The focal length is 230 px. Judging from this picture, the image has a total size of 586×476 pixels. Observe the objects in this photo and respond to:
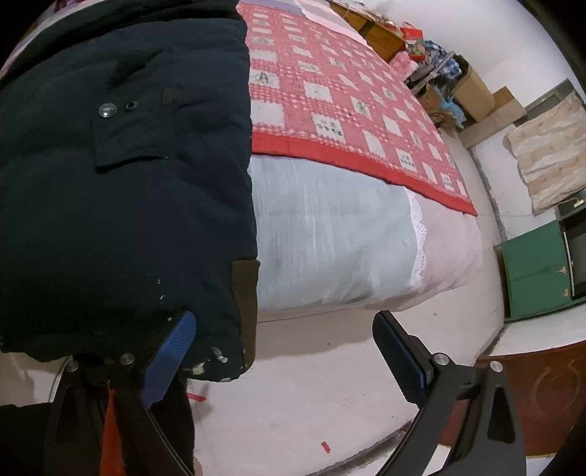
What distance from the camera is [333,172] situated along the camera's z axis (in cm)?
22.9

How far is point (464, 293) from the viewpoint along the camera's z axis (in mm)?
1161

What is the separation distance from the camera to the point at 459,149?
7.419 ft

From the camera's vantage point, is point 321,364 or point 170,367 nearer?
point 170,367

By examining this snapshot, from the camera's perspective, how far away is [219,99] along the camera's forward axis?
0.544ft

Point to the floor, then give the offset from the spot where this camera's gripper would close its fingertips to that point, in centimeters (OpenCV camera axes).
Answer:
(311,385), offset (7.3, 40.1, 49.1)

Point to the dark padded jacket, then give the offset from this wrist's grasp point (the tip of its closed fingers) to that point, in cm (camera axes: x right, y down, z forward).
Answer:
(125, 205), offset (-10.5, -6.3, -1.4)

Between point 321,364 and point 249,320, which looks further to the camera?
point 321,364

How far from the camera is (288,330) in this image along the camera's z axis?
649 mm

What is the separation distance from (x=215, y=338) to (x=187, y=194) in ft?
0.309

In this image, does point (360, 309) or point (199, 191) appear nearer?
point (199, 191)

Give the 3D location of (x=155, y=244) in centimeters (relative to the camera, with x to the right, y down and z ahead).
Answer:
(-7.8, -0.2, 11.7)

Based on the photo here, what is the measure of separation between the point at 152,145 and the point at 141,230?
0.234ft

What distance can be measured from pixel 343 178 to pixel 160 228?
0.617 feet

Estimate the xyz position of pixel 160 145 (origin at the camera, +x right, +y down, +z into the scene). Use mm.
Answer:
(-97, -77, 140)

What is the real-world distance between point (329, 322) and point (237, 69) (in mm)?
709

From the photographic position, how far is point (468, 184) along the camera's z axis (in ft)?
6.378

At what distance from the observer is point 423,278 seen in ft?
0.926

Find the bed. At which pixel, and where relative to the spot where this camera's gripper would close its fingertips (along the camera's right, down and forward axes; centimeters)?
(330, 234), offset (3.8, -4.7, 7.9)

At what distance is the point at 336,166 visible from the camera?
0.234 metres
